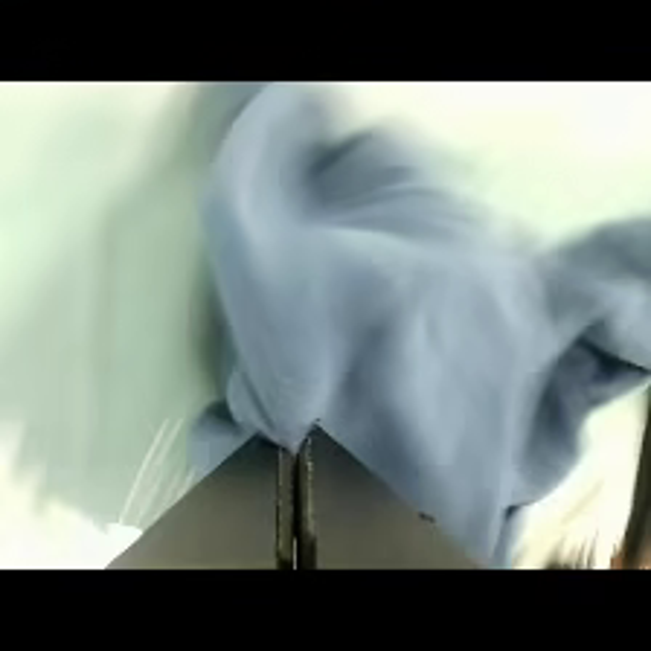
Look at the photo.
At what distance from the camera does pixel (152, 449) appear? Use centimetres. 30.1
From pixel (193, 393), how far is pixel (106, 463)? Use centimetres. 4.8
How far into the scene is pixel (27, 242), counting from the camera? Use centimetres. 23.1
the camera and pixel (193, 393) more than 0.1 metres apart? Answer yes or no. yes
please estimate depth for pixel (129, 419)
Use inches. 11.3
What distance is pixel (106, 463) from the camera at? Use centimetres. 28.4
